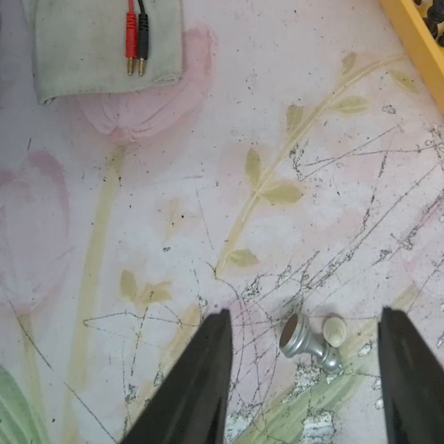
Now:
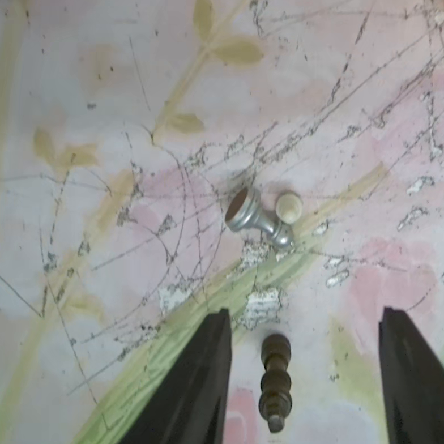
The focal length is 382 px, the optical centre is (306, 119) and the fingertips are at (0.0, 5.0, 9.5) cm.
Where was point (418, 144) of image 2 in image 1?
out of view
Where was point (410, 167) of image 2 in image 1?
[440, 284]
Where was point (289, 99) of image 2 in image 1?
[327, 230]
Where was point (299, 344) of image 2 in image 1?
out of view
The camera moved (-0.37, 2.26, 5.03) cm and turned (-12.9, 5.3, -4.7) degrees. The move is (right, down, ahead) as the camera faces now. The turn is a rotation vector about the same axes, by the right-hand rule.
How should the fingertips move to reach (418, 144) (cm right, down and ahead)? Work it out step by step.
In image 1: out of view, so can't triangulate
Estimated depth ≈ 23.4 cm
Right of the camera = (x - centre x) × depth / focal length = (418 - 306) × 23.4 / 382 = 6.9 cm
Down from the camera = (y - centre y) × depth / focal length = (144 - 119) × 23.4 / 382 = 1.5 cm
From the fingertips = (right, down, depth) - fingertips = (6.9, 1.5, 23.4) - (0.0, 5.0, 9.5) = (6.9, -3.5, 13.9) cm
Between the fingers? no
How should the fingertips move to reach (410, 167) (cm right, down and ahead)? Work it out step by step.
In image 1: (440, 284)
Lens distortion: small, but non-square pixels can throw off triangulation
Estimated depth ≈ 23.4 cm
Right of the camera = (x - centre x) × depth / focal length = (410 - 306) × 23.4 / 382 = 6.4 cm
Down from the camera = (y - centre y) × depth / focal length = (167 - 119) × 23.4 / 382 = 2.9 cm
From the fingertips = (right, down, depth) - fingertips = (6.4, 2.9, 23.4) - (0.0, 5.0, 9.5) = (6.4, -2.1, 13.9) cm
Between the fingers? no
